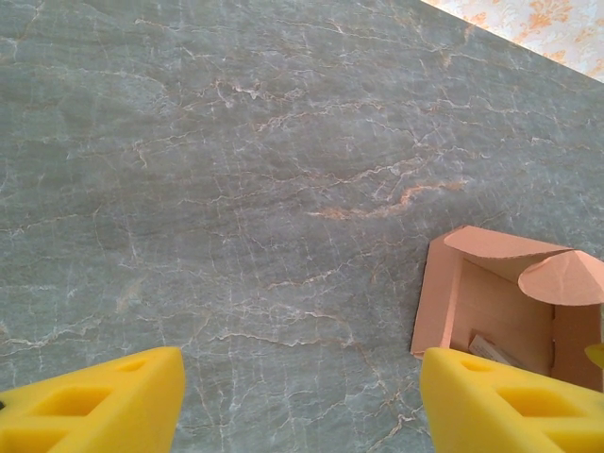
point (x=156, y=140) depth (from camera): 276 millimetres.
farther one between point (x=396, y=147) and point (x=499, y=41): Point (x=499, y=41).
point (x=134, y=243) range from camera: 247 millimetres.
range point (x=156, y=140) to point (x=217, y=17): 142 millimetres.
